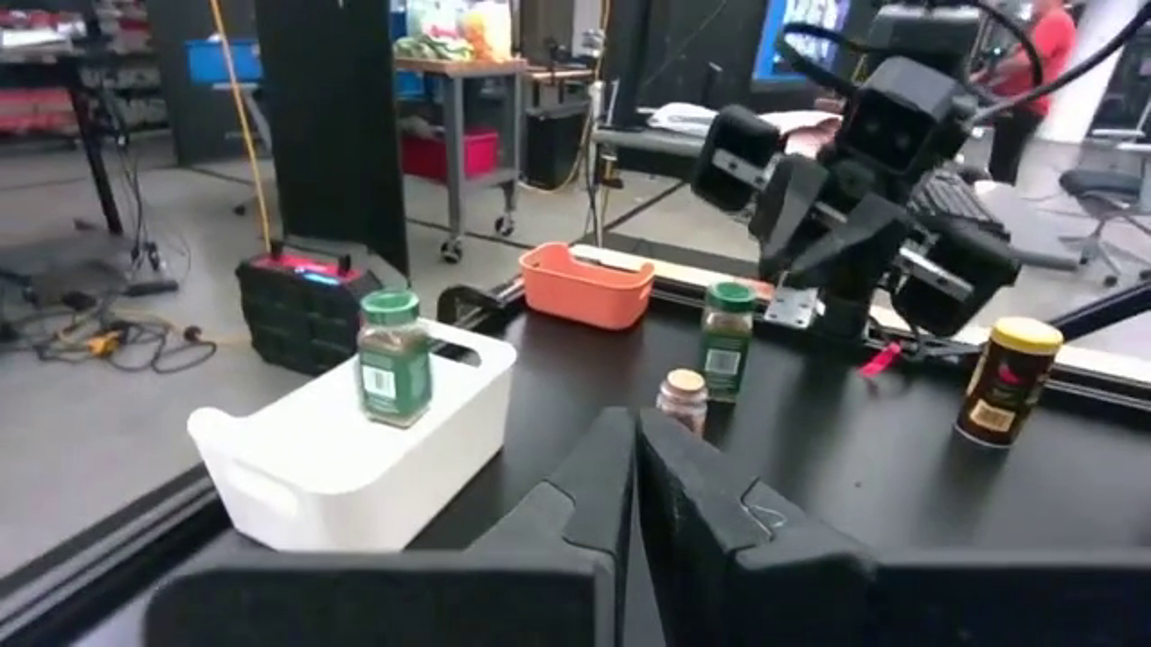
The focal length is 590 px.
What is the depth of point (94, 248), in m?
2.667
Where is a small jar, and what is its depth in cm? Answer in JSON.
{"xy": [680, 399], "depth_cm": 46.7}
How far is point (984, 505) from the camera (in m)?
0.446
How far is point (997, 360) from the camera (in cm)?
49.6
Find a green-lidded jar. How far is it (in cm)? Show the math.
Position in the image: (727, 336)
Edges: (719, 401), (731, 281)
Size in the image = sqrt((731 - 719)^2 + (401 - 281)^2) = 121 px
Actual size: about 11.4 cm
Distance = focal length * actual size / size in the image = 590 * 11.4 / 121 = 55.6 cm
